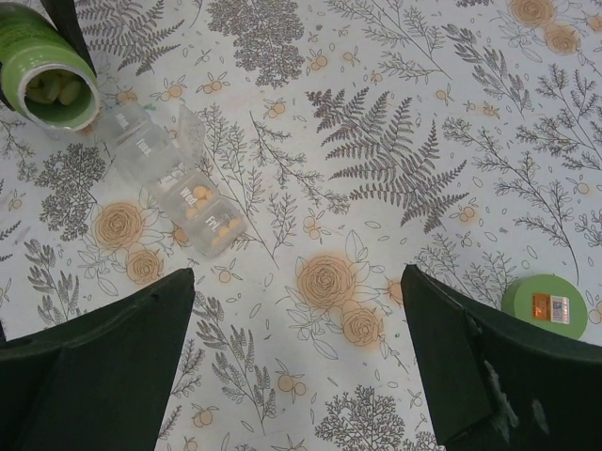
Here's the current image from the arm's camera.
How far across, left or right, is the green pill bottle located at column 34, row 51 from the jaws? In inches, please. My estimate is 5.8 in to the left.
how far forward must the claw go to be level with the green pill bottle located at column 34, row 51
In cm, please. About 12.4 cm.
